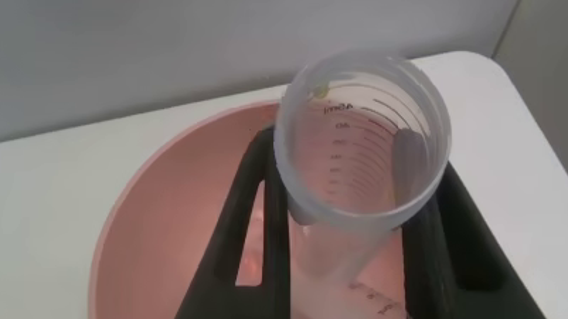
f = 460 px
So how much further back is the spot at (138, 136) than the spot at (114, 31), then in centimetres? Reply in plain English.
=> About 4.3 centimetres.
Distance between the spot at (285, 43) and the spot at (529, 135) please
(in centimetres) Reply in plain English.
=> Close to 16.2 centimetres.
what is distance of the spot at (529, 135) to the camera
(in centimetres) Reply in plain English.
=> It's about 27.9 centimetres away.
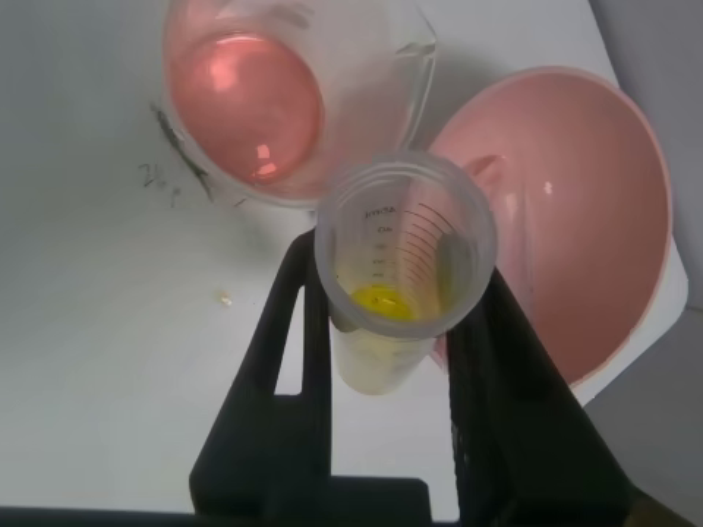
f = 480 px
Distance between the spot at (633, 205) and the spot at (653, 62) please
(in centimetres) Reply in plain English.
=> Close to 9.9 centimetres.
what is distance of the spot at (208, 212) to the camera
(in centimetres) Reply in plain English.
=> It's about 23.2 centimetres away.
